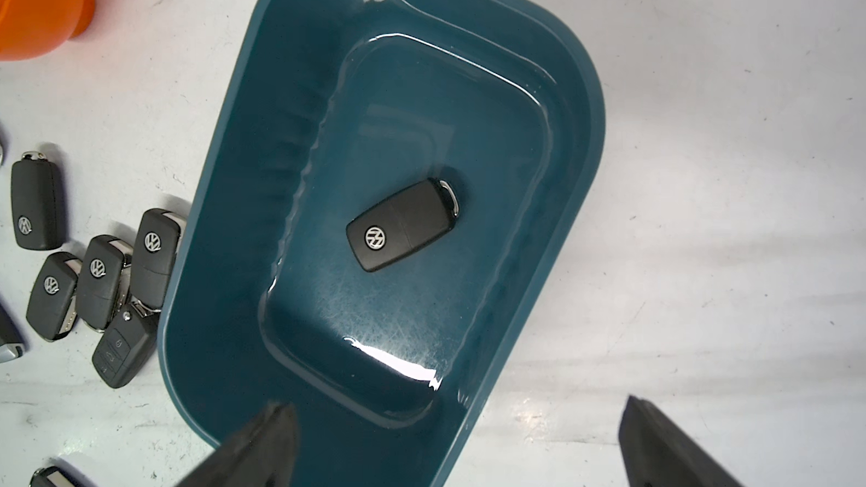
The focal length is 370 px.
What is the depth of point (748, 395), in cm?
20.2
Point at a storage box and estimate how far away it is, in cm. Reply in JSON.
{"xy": [216, 256], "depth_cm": 20.6}
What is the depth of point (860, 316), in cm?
18.8
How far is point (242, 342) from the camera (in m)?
0.24
